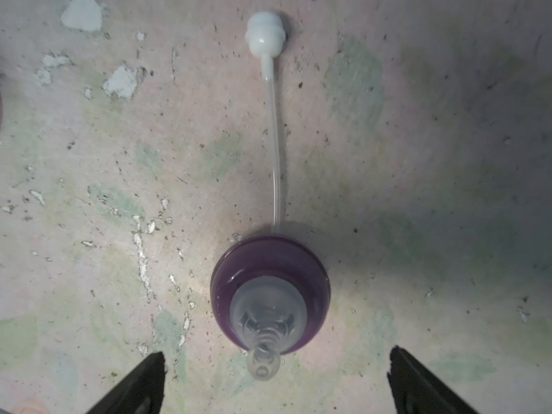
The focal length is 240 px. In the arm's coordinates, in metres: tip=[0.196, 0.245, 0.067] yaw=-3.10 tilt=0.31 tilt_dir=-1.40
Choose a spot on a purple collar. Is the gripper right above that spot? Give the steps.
Purple collar: pixel (270, 265)
Where the gripper would land: (274, 330)
Offset right in the picture ≈ -0.003 m
Offset up in the picture ≈ 0.026 m
Picture right, in the arm's axes = (cos(yaw), sin(yaw)) = (cos(-3.10), sin(-3.10)) = (-0.999, -0.042)
Picture up, in the arm's axes = (-sin(yaw), cos(yaw)) = (0.042, -0.999)
Move = offset right × picture right + offset up × picture up = -0.003 × (-0.999, -0.042) + 0.026 × (0.042, -0.999) = (0.004, -0.026) m
Goal = tip + move = (0.196, 0.245) + (0.004, -0.026) = (0.200, 0.219) m
Distance to move = √(0.004² + (-0.026)²) = 0.026 m
Lined up (within 0.02 m)? 0.026 ≥ 0.02, so no
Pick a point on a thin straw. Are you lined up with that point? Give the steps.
Thin straw: pixel (275, 148)
Where the gripper would land: (274, 330)
Offset right in the picture ≈ -0.002 m
Offset up in the picture ≈ 0.082 m
Picture right, in the arm's axes = (cos(yaw), sin(yaw)) = (cos(-3.10), sin(-3.10)) = (-0.999, -0.042)
Picture up, in the arm's axes = (-sin(yaw), cos(yaw)) = (0.042, -0.999)
Move = offset right × picture right + offset up × picture up = -0.002 × (-0.999, -0.042) + 0.082 × (0.042, -0.999) = (0.005, -0.082) m
Goal = tip + move = (0.196, 0.245) + (0.005, -0.082) = (0.201, 0.163) m
Distance to move = √(0.005² + (-0.082)²) = 0.082 m
Lined up (within 0.02 m)? 0.082 ≥ 0.02, so no
